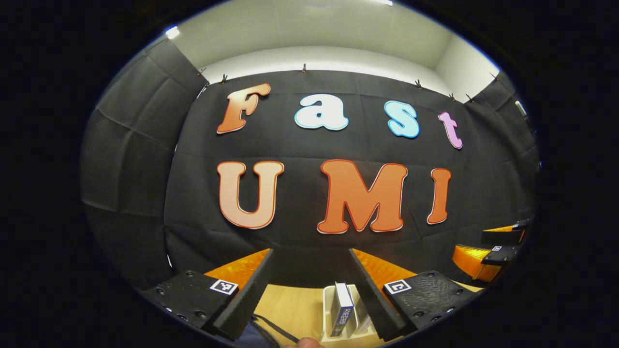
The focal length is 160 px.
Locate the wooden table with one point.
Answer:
[290, 305]

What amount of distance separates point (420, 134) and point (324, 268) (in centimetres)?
88.8

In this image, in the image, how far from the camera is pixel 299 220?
2.004 feet

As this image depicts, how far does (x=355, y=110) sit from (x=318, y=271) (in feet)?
2.904

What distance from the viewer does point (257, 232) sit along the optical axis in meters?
0.621

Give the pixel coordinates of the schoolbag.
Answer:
(248, 334)

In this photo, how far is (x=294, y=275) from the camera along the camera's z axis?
61.2 cm

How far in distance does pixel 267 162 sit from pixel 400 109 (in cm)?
74.4

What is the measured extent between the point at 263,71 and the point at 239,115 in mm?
449

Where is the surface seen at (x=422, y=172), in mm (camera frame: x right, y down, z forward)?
(548, -36, 596)

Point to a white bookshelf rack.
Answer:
(328, 302)

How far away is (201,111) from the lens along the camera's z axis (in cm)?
67.7

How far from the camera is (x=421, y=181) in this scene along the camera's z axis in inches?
23.31

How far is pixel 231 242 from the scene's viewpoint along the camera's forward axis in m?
0.631

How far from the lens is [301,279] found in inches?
24.00

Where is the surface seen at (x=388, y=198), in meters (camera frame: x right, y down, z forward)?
(0.339, 0.095, 0.585)

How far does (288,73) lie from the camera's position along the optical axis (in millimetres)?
721
